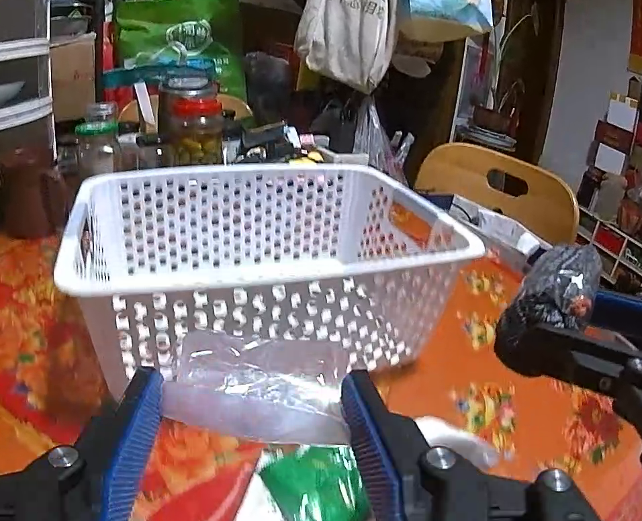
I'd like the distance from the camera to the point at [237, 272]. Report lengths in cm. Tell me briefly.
The point at [237, 272] lies at roughly 45.4 cm from the camera.

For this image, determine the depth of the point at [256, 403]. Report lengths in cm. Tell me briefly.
Seen from the camera, the point at [256, 403] lies at a depth of 11.6 cm.

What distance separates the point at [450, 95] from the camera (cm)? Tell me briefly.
The distance from the camera to the point at [450, 95] is 224.5 cm.

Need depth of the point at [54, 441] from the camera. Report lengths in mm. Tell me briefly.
The z-distance from the camera to the point at [54, 441] is 231 mm.

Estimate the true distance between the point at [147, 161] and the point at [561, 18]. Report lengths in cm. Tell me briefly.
The point at [561, 18] lies at a distance from the point at [147, 161] of about 351.8 cm.

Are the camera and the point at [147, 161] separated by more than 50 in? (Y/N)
N

